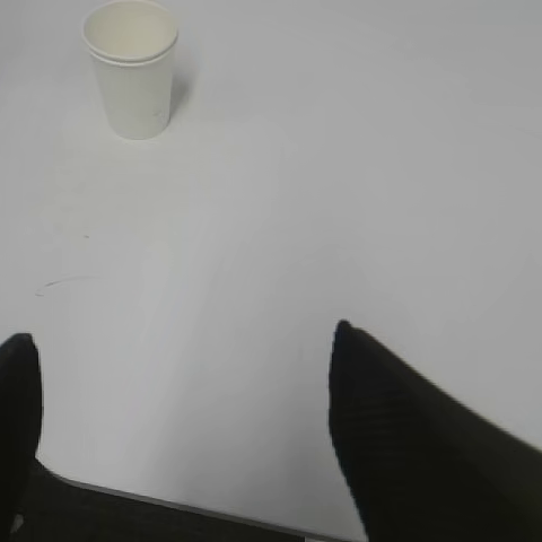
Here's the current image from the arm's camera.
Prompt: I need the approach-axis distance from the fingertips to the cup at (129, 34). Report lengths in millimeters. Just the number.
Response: 370

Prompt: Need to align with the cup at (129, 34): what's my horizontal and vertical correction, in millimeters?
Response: left: 37 and up: 47

